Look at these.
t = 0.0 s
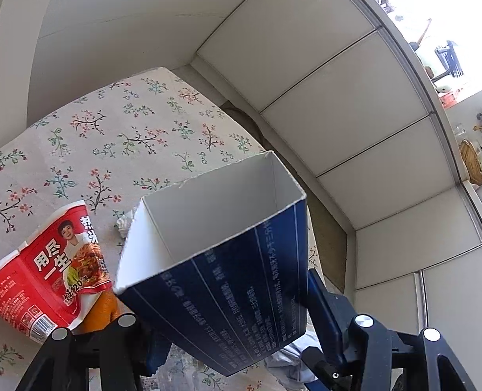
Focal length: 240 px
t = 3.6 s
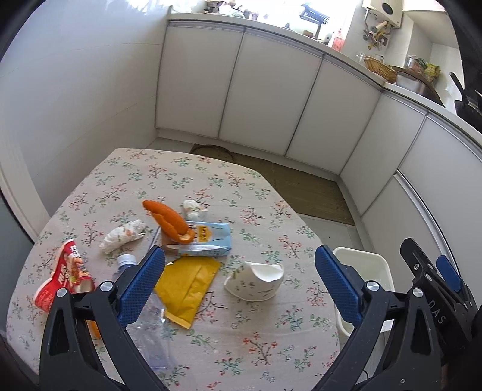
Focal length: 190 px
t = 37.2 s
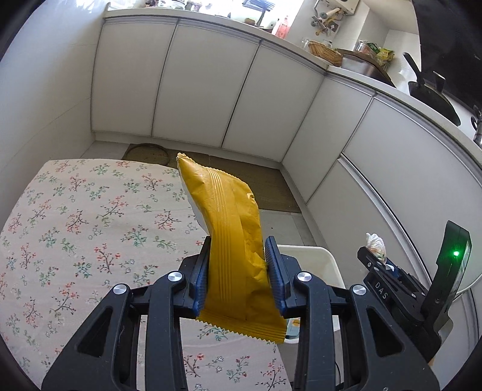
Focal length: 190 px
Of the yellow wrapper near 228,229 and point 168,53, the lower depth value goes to the yellow wrapper near 228,229.
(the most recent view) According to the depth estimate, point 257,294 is 8.9 centimeters from the camera.
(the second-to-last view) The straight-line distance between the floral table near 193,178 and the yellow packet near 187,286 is 26.1 centimeters.
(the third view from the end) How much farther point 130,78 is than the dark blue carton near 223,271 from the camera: 29.1 centimeters.
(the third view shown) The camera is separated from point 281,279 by 7.6 centimeters.
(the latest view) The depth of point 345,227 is 64.1 centimeters.
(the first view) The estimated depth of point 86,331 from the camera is 16.4 centimeters.
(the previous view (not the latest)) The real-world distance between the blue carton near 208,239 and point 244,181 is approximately 21.7 centimeters.
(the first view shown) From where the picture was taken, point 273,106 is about 97.0 centimeters away.
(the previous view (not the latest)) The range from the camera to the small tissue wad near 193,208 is 34.3 centimeters.
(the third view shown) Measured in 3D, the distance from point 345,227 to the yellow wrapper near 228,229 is 69.3 centimeters.
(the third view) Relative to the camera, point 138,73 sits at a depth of 63.3 centimeters.
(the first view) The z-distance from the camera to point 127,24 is 39.6 centimeters.
